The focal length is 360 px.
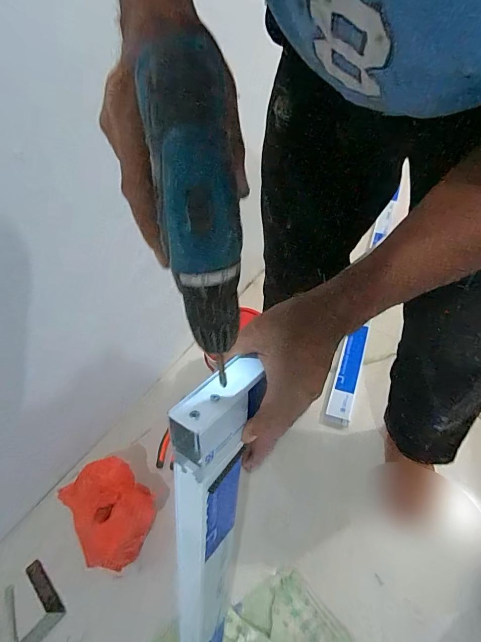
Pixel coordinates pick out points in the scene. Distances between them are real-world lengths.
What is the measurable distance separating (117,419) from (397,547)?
72.7 cm

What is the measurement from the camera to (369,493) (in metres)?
0.812

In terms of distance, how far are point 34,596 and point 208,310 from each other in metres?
0.847

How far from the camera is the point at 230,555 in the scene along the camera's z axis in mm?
729

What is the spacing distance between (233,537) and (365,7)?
836 millimetres

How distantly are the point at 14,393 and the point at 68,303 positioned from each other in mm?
205

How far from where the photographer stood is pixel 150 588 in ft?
2.398

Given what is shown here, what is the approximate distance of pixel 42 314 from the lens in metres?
0.695

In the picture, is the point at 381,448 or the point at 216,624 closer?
the point at 216,624

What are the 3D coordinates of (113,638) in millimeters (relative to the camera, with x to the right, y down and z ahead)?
(-240, 598, 680)

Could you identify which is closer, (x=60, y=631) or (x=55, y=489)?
(x=60, y=631)

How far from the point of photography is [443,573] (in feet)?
2.336

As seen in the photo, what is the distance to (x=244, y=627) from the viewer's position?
2.146 feet

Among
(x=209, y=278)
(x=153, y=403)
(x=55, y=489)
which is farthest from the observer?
(x=153, y=403)

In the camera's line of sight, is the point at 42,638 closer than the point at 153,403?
Yes

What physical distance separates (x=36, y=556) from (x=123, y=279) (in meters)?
0.629

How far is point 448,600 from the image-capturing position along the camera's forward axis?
2.237 ft

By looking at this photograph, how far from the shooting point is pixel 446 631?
0.650 meters

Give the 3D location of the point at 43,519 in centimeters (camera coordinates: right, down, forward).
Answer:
(-45.2, 45.3, 82.7)

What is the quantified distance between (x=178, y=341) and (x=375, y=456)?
0.588 m

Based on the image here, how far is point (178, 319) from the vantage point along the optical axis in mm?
1000

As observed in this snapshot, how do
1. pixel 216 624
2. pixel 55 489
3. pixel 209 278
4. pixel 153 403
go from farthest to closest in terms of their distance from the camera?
pixel 153 403 → pixel 55 489 → pixel 216 624 → pixel 209 278

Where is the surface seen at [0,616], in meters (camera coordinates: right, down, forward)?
(-0.470, 0.578, 0.708)
